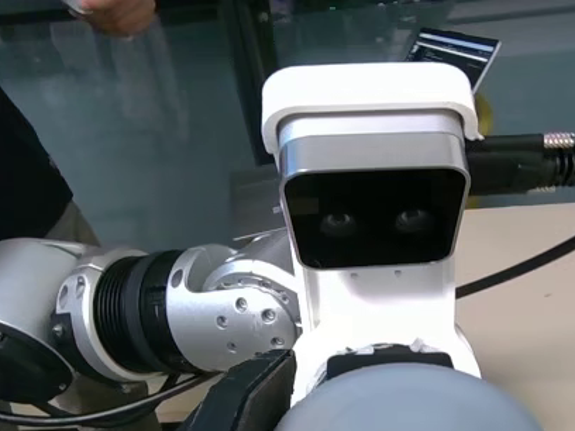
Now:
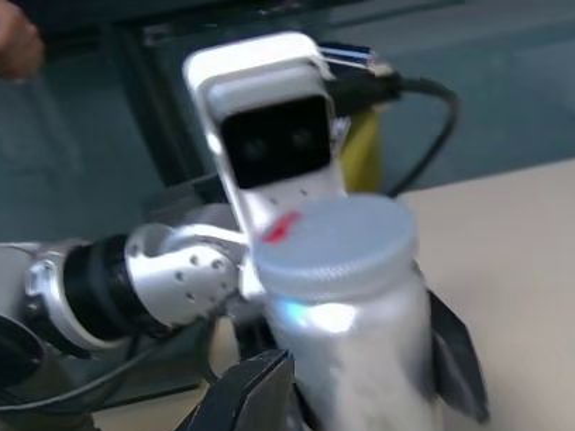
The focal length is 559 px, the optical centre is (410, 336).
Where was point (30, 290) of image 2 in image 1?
[59, 308]
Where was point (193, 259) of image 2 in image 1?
[240, 303]
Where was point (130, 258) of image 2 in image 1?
[170, 288]
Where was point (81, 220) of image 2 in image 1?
[172, 187]
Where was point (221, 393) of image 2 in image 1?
on the gripper
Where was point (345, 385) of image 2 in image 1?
out of view
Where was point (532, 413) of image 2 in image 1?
out of view
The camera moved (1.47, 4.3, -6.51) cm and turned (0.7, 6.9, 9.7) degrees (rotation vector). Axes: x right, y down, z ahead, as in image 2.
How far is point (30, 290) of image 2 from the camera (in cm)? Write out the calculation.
In image 1: (59, 308)
Lens distortion: small
With the camera's turn undone = (59, 308) rotated by (-0.7, -6.9, -9.7) degrees = (-42, 384)
Disparity in y = 384 − 290 = 94 px
Pixels from centre = 384 − 336 = 48 px
Depth = (focal length × move down − pixels from centre × move ahead) ÷ disparity = (559 × 4.3 − 48 × (-6.51)) ÷ 94 = (2403.7 − (-312.48)) ÷ 94 = 2716.18 ÷ 94 = 28.9 cm
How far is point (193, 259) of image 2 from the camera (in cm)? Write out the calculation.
In image 1: (240, 303)
Lens distortion: small
With the camera's turn undone = (240, 303) rotated by (-0.7, -6.9, -9.7) degrees = (161, 345)
Disparity in y = 345 − 259 = 86 px
Pixels from centre = 345 − 336 = 9 px
Depth = (focal length × move down − pixels from centre × move ahead) ÷ disparity = (559 × 4.3 − 9 × (-6.51)) ÷ 86 = (2403.7 − (-58.59)) ÷ 86 = 2462.29 ÷ 86 = 28.6 cm
